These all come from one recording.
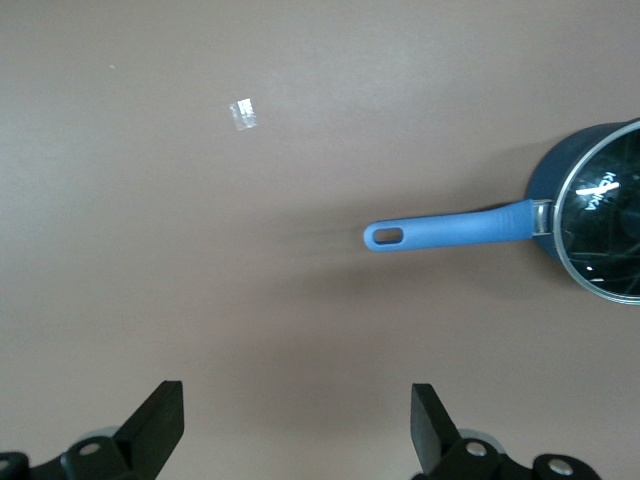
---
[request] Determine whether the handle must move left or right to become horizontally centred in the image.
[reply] Left
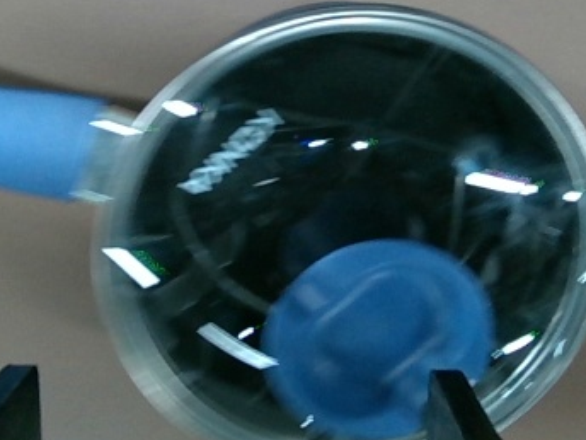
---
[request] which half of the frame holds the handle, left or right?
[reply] Left
